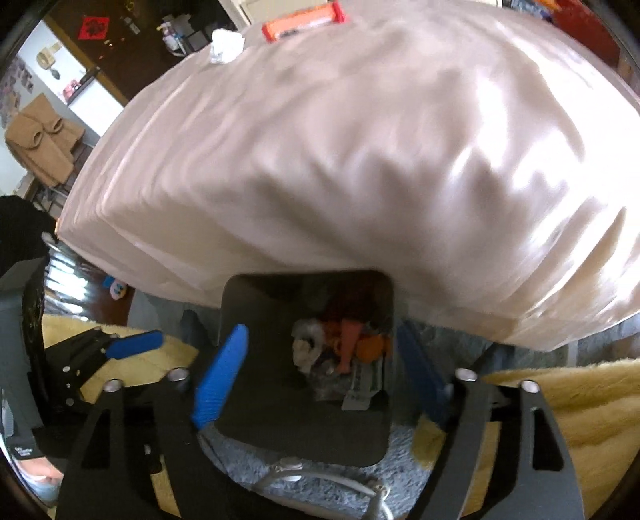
nearer to lens (the spot at (x=217, y=357) / the spot at (x=304, y=100))	spot at (x=217, y=357)
nearest to cam (the spot at (x=425, y=211)|the spot at (x=260, y=67))	spot at (x=425, y=211)
distance from camera to the spot at (x=275, y=179) (mm)	103
sensor-to-spot at (x=413, y=355) distance (mm)	93
depth of the spot at (x=307, y=118) (mm)	103
